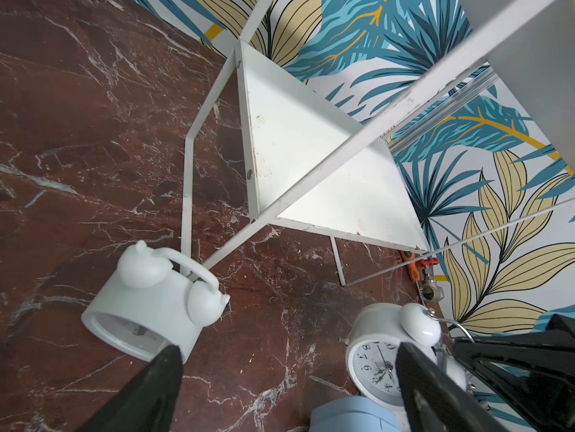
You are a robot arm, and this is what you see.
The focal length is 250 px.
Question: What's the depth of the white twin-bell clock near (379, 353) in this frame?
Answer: Approximately 24.3 cm.

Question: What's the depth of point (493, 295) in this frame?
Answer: Approximately 63.1 cm.

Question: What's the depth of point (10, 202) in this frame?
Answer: Approximately 21.8 cm.

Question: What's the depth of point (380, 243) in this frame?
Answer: Approximately 27.9 cm.

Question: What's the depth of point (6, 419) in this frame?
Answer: Approximately 17.1 cm.

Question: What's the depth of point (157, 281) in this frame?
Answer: Approximately 18.2 cm.

